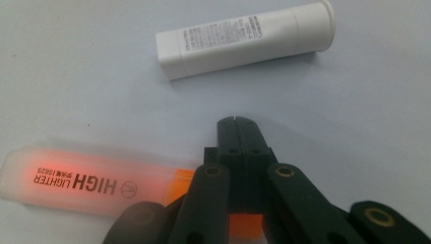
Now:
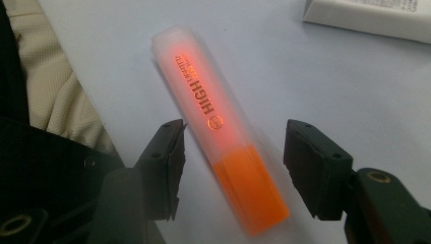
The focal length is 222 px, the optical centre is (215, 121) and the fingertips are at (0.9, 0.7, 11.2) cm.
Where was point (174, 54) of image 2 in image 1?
[30, 179]
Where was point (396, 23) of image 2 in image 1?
[253, 51]
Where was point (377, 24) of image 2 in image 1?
[237, 58]
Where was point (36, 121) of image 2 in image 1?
out of view
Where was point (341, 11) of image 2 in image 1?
[195, 61]
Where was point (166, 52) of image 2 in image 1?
[20, 185]
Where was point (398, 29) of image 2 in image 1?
[260, 55]
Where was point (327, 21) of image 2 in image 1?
[191, 73]
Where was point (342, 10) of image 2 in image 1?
[195, 60]
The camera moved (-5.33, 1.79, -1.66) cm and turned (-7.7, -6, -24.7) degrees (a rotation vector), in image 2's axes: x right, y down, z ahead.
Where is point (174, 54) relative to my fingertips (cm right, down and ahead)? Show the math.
Match in image 1: (30, 179)
Lens distortion: small
Corrected for the turn = (30, 179) rotated by (7.7, 6, 24.7) degrees = (66, 75)
Parallax in x = 66 - 174 = -108 px
Pixels from centre = 66 - 215 = -149 px
Depth = (focal length × move right - pixels from centre × move ahead) / parallax = (222 × (-5.33) - (-149) × (-1.66)) / (-108) = (-1183.26 - 247.34) / (-108) = -1430.6 / (-108) = 13.2 cm
Right of the camera = (x - centre x) × depth / focal length = (174 - 215) × 13.2 / 222 = -2.4 cm
Down from the camera = (y - centre y) × depth / focal length = (54 - 121) × 13.2 / 222 = -4.0 cm
From the fingertips = (right, down, depth) - fingertips = (-2.4, -4.0, 13.2) - (0.9, 0.7, 11.2) = (-3.3, -4.7, 2.0) cm
If I closed now, would that point be between the fingertips? no
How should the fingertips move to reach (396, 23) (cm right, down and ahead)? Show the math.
Match in image 1: (253, 51)
Lens distortion: small
Corrected for the turn = (253, 51) rotated by (7.7, 6, 24.7) degrees = (314, 45)
Parallax in x = 314 - 396 = -82 px
Pixels from centre = 314 - 215 = 99 px
Depth = (focal length × move right - pixels from centre × move ahead) / parallax = (222 × (-5.33) - 99 × (-1.66)) / (-82) = (-1183.26 - (-164.34)) / (-82) = -1018.92 / (-82) = 12.4 cm
Right of the camera ≈ 10.3 cm
Down from the camera ≈ -5.5 cm
From the fingertips = (right, down, depth) - fingertips = (10.3, -5.5, 12.4) - (0.9, 0.7, 11.2) = (9.4, -6.2, 1.2) cm
If I closed now, would that point be between the fingertips? no
